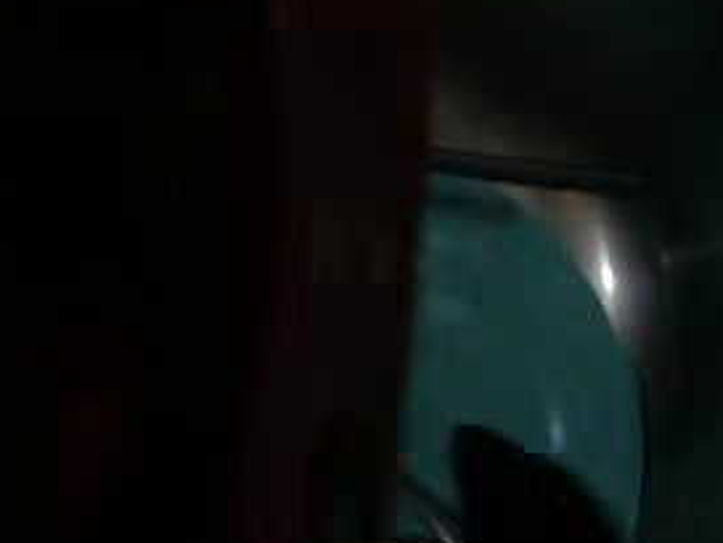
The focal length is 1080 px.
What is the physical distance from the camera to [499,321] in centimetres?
38.6

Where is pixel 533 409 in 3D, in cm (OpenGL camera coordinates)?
(6.0, -4.8, -38.6)

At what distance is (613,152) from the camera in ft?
1.276

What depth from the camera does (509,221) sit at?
394 millimetres

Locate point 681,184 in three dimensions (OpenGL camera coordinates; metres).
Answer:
(0.111, 0.030, -0.391)

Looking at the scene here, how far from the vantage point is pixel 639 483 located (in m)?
0.402

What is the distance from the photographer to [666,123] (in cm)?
37.7

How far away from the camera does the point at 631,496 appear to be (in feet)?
1.307

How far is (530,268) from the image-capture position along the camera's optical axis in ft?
1.299

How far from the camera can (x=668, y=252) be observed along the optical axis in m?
0.406

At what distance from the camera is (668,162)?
1.273 ft
